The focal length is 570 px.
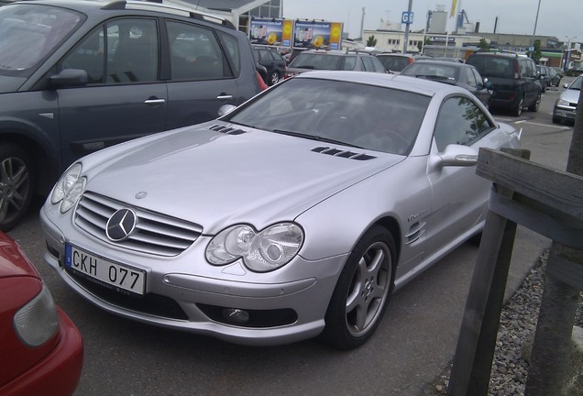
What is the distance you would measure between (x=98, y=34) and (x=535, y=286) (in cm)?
402

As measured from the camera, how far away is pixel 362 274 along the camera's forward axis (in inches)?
119

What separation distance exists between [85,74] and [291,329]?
2.84 metres

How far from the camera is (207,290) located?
8.38 ft

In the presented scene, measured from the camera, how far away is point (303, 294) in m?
2.67

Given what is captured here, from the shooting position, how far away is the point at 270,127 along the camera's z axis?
13.6 feet

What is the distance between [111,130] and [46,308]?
120 inches

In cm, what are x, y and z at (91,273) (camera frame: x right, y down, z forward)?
(-97, 36, 277)

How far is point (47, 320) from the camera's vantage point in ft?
6.33

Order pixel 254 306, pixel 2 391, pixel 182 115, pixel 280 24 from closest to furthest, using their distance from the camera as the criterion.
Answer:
pixel 2 391
pixel 254 306
pixel 182 115
pixel 280 24

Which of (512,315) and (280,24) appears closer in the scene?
(512,315)

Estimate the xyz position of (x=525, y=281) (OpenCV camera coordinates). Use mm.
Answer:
(1812, 649, 4441)

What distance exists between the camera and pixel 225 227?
8.82ft

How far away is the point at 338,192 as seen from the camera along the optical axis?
3020 mm

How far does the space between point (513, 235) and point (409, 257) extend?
1086 mm

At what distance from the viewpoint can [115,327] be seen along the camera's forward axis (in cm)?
310

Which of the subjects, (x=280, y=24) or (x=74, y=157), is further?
(x=280, y=24)

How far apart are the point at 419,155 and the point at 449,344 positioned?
1.19m

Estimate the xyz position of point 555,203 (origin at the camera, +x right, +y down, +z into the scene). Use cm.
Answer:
(94, 2, 204)

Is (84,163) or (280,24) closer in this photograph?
(84,163)

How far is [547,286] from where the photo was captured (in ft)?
7.21

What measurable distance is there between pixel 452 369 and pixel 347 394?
51 cm

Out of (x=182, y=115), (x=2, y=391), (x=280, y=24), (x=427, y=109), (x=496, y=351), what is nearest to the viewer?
(x=2, y=391)
